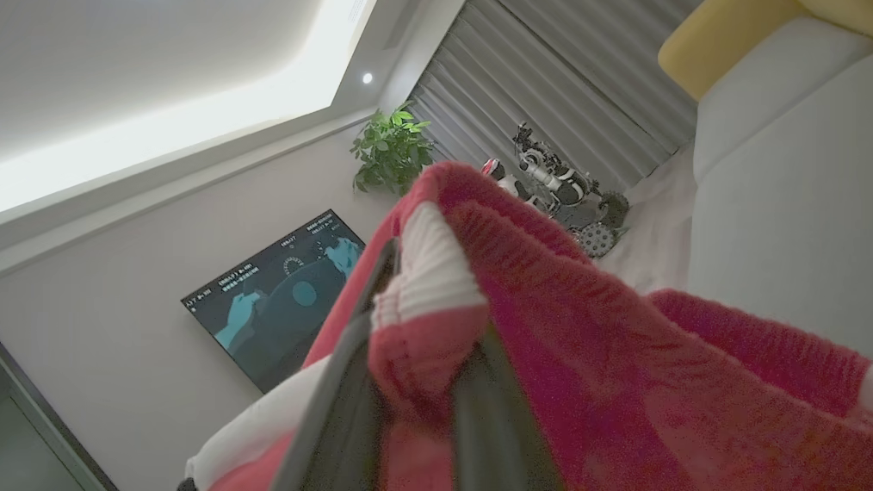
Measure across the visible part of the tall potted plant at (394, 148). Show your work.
Actual size ≈ 68.8 cm
Opposite edges: (351, 152), (431, 146)
Apparent size = √((431 − 351)² + (152 − 146)²) = 80 px
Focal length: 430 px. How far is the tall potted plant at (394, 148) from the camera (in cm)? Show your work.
Distance = focal length × actual size / apparent size = 430 × 68.8 / 80 = 369.8 cm
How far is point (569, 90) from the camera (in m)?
3.311
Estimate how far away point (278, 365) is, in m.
2.311
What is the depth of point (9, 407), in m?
2.659
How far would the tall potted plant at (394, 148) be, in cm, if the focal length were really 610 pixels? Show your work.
Distance = focal length × actual size / apparent size = 610 × 68.8 / 80 = 524.6 cm
